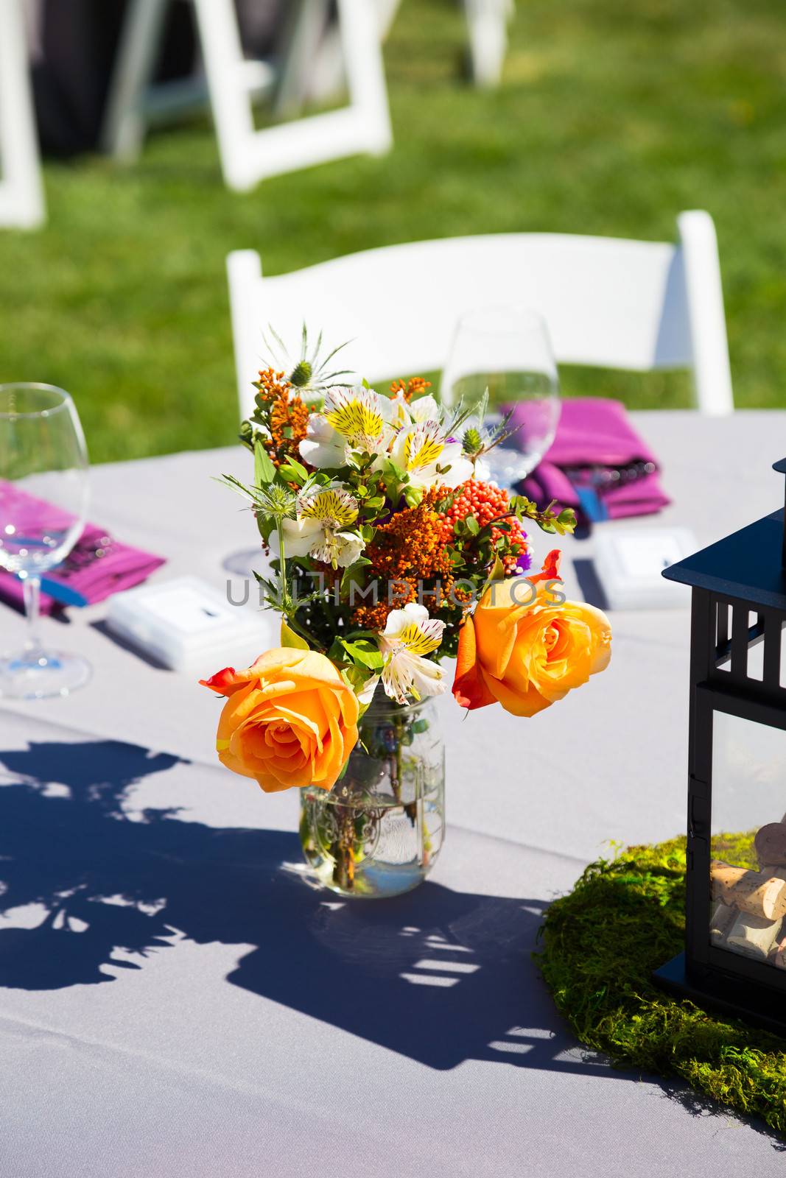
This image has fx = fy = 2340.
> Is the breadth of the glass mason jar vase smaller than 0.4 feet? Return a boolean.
True
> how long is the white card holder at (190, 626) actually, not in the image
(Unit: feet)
0.4
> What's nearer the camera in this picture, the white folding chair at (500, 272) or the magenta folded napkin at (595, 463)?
magenta folded napkin
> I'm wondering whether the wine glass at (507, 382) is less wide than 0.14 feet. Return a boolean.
False
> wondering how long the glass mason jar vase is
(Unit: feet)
0.4
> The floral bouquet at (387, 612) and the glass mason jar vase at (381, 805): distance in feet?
0.5
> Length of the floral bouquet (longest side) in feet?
1.0
